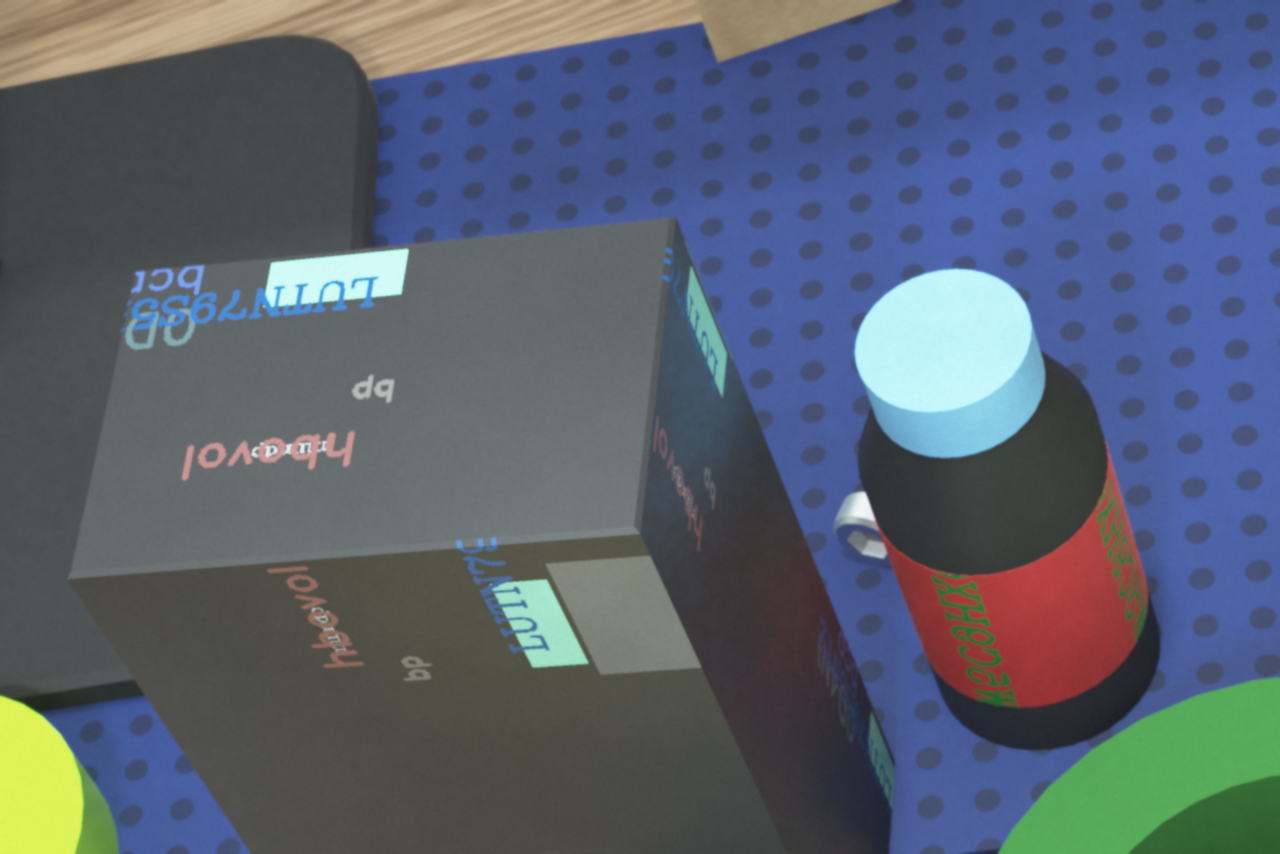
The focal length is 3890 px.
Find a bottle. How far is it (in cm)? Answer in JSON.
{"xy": [1001, 516], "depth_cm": 66.0}
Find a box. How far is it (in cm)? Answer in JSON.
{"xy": [472, 558], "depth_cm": 57.3}
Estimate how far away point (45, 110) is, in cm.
87.3
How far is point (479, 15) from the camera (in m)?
0.872
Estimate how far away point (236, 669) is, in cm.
60.4
